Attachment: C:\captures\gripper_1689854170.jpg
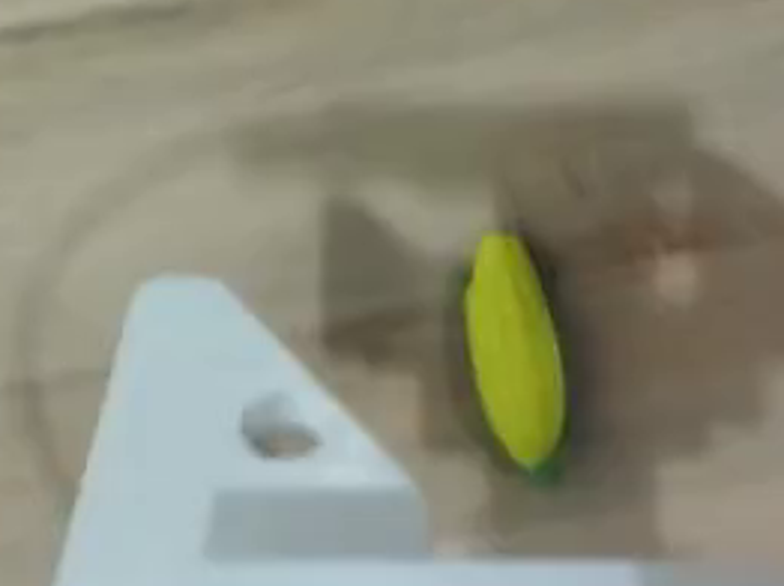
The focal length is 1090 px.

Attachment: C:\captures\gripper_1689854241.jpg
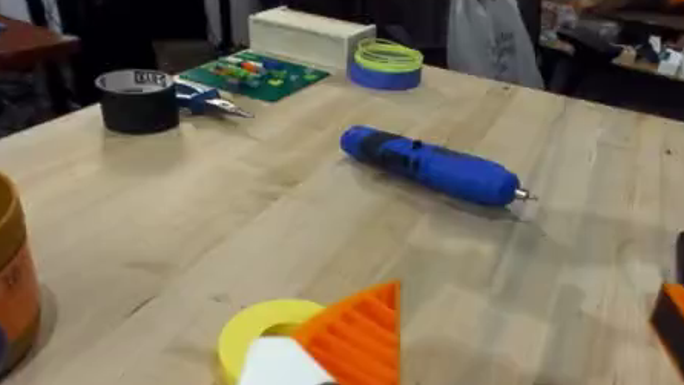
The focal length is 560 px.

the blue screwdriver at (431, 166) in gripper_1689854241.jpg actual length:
0.23 m
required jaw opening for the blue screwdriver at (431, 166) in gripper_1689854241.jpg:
0.05 m
